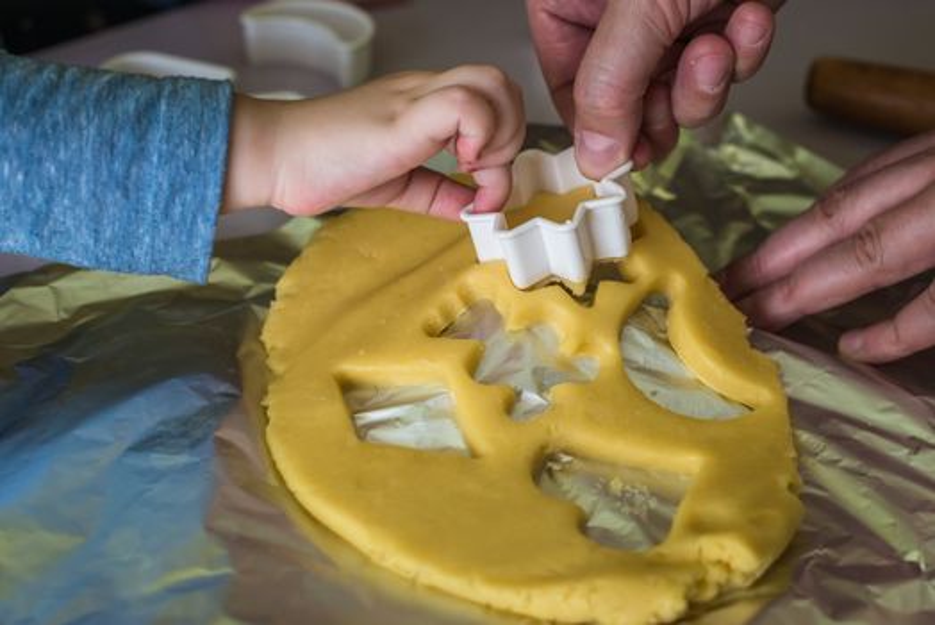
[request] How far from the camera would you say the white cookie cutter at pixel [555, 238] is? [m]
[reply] 0.601 m
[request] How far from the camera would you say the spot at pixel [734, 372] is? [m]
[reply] 0.601 m
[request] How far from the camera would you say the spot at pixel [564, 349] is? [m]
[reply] 0.617 m
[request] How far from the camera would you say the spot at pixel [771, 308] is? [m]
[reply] 0.643 m
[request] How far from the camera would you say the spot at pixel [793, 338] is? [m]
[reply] 0.650 m
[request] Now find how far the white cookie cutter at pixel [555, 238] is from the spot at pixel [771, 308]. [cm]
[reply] 9.5 cm
